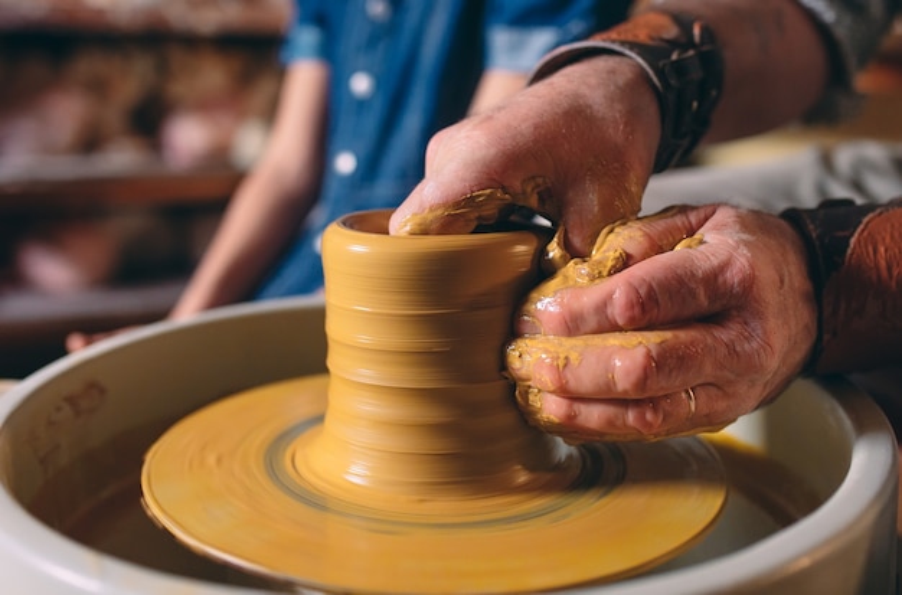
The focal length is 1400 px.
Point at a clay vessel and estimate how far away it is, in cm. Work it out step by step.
Pixel: (425, 366)
Edge pixels: (385, 211), (437, 496)
Size in pixels = √((437 − 385)² + (496 − 211)²) = 290 px
True size ≈ 13.0 cm
Depth = focal length × true size ÷ size in pixels = 1400 × 13.0 ÷ 290 = 62.8 cm
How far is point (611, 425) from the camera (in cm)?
58.6
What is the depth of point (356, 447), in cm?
64.4
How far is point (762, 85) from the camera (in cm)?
87.9
